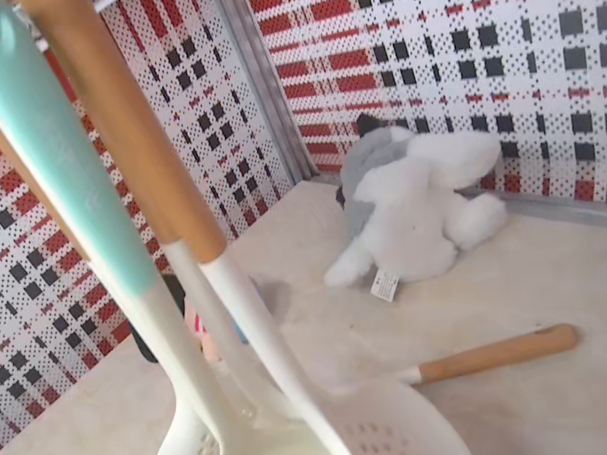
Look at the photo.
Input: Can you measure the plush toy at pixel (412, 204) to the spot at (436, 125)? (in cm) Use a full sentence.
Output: A string stretched from the plush toy at pixel (412, 204) to the spot at (436, 125) would measure 21.6 centimeters.
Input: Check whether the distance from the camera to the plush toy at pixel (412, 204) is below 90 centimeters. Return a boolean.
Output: True
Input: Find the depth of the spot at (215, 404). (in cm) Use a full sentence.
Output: The camera is separated from the spot at (215, 404) by 23.0 centimeters.
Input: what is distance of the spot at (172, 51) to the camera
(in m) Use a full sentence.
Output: The estimated depth of the spot at (172, 51) from the camera is 0.761 meters.
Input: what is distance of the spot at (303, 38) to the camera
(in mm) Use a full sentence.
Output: The spot at (303, 38) sits 776 millimeters from the camera.
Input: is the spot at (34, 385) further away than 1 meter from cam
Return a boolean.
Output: False
